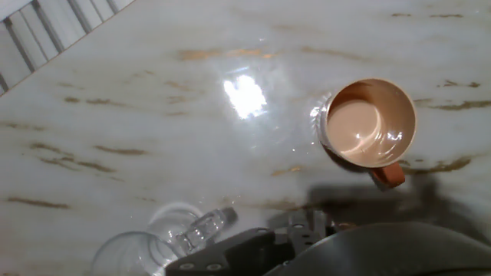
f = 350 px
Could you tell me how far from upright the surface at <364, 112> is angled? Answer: 86 degrees
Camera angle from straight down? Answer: 6 degrees
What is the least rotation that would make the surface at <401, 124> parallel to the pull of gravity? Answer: 1 degree
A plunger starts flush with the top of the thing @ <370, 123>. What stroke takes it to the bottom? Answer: 3.7 in
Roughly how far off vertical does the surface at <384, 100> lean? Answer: 1 degree
